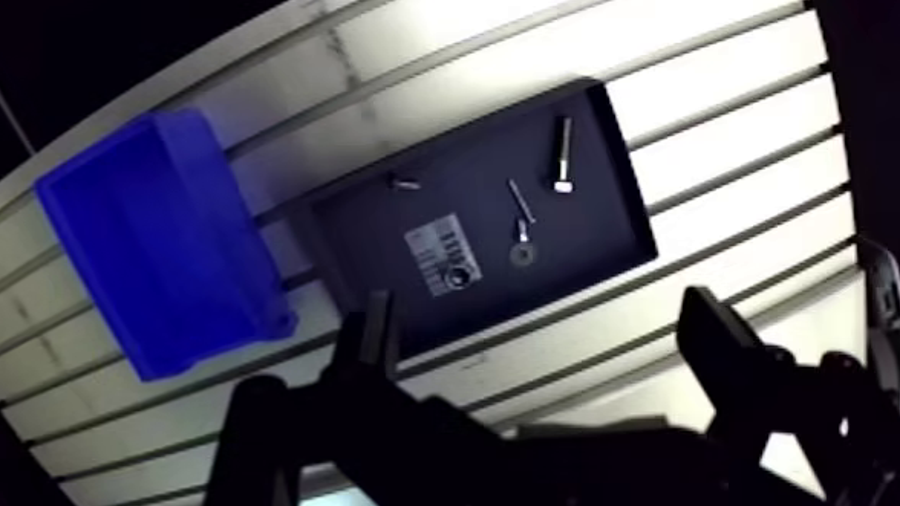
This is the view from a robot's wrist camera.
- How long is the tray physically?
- Around 20.8 centimetres long.
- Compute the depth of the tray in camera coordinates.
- The camera is 38.4 centimetres from the tray.
